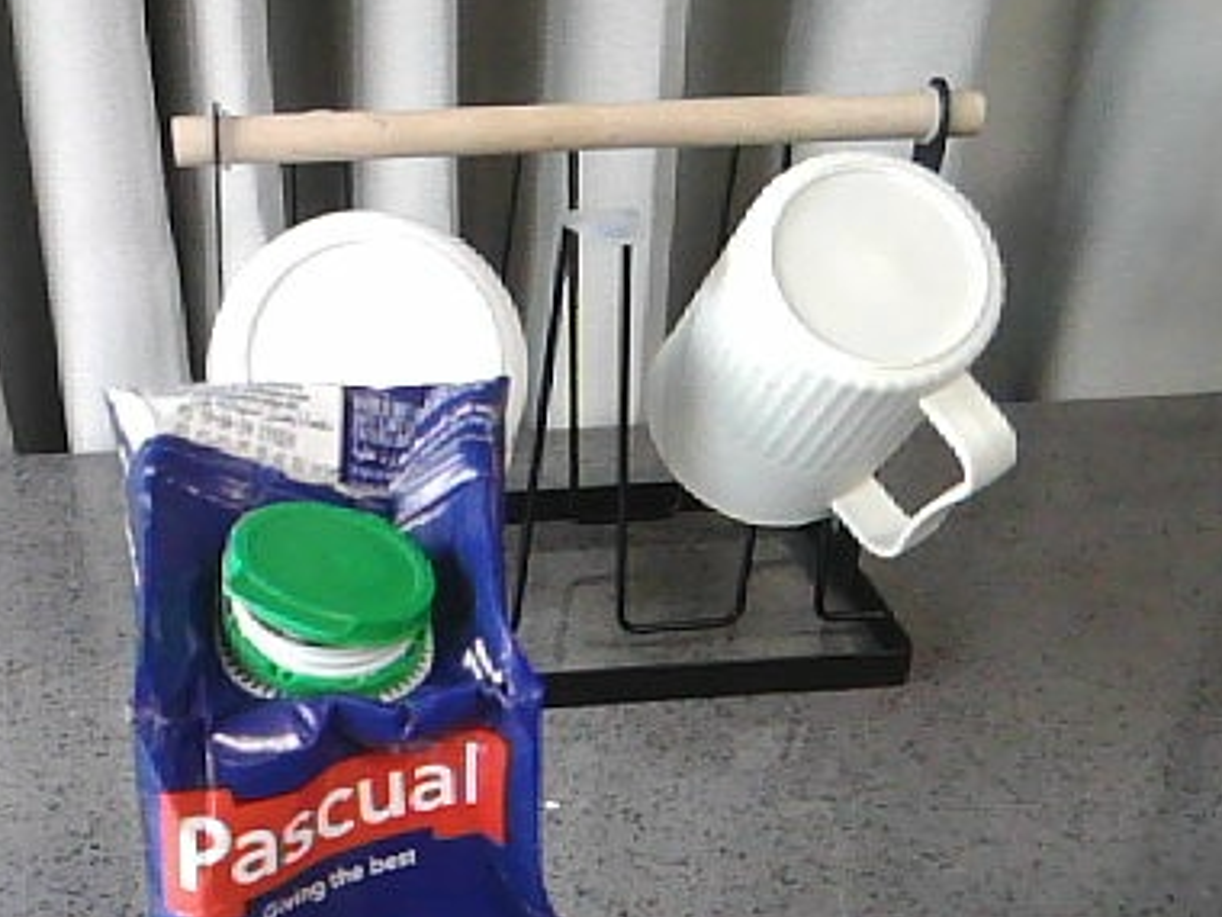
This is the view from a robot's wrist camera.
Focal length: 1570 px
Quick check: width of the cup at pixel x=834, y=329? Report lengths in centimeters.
9.9 cm

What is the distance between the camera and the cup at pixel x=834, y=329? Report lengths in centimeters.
42.8 cm

